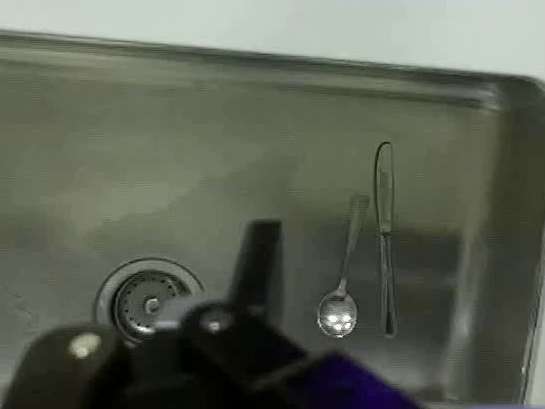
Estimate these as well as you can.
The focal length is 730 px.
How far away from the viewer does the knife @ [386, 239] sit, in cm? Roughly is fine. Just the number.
78
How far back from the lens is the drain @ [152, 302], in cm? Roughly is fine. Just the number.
78
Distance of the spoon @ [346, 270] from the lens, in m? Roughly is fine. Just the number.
0.79
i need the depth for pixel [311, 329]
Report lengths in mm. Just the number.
806
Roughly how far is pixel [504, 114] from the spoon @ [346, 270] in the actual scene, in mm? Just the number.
234
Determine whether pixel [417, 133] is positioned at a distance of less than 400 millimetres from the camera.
no
